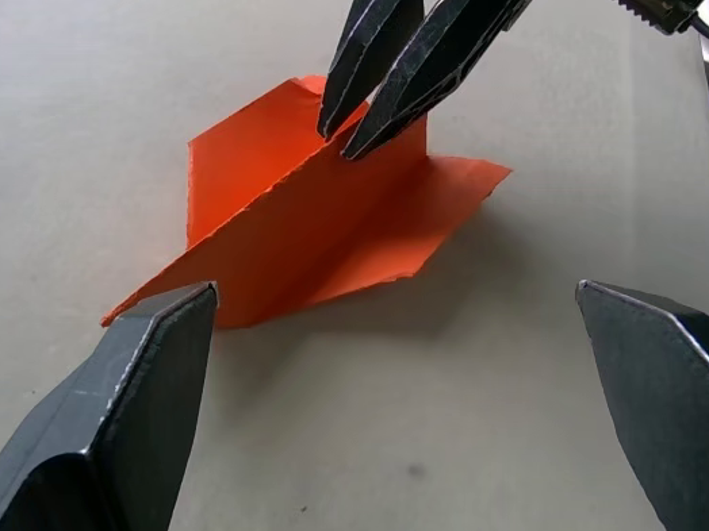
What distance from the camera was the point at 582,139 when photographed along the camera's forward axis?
0.257 metres

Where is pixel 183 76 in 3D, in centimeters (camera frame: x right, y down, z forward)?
(-7.0, -7.8, 21.9)

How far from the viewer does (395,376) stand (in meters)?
0.157

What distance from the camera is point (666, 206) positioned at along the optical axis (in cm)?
23.6

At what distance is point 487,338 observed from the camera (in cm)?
17.3

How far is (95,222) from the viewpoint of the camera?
0.167 m

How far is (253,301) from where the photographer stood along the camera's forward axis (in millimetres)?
155

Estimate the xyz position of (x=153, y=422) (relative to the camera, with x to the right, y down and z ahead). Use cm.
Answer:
(-2.6, 2.0, 7.0)

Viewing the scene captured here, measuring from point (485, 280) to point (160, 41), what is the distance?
0.558ft

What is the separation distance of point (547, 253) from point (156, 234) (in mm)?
141

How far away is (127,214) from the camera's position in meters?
0.172

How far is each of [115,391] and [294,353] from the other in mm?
93

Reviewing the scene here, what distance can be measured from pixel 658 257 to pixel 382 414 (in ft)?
0.455

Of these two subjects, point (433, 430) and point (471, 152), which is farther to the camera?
point (471, 152)

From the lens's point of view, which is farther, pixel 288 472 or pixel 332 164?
pixel 332 164

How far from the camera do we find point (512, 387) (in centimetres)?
16.4

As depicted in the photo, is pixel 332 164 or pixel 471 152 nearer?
pixel 332 164

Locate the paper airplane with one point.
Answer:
(292,220)
